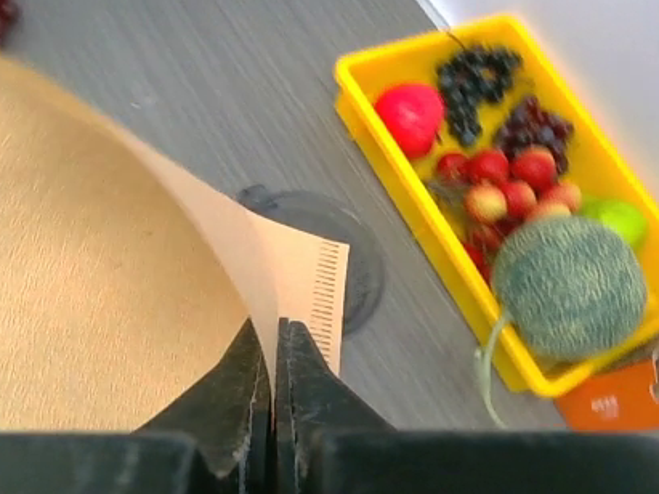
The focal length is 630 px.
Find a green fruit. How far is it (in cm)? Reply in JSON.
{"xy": [627, 217], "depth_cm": 61.3}
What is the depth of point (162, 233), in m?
0.145
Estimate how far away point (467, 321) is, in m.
0.599
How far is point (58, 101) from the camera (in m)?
0.129
